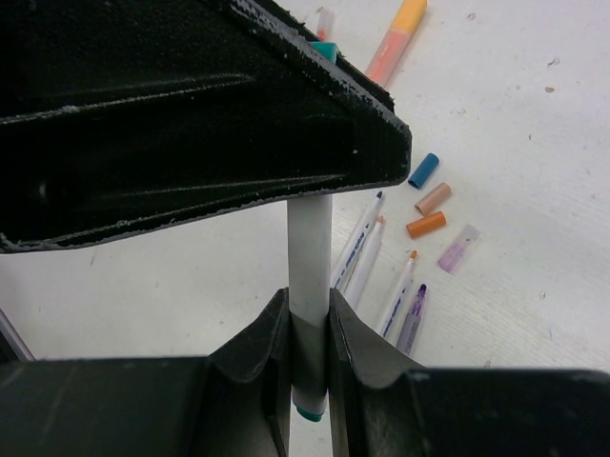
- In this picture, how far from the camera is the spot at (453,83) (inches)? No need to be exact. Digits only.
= 13
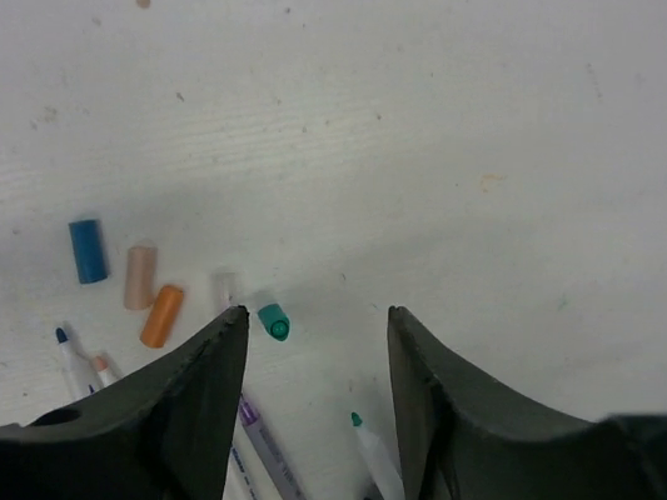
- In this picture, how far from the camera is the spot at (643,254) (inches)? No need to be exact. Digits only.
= 13
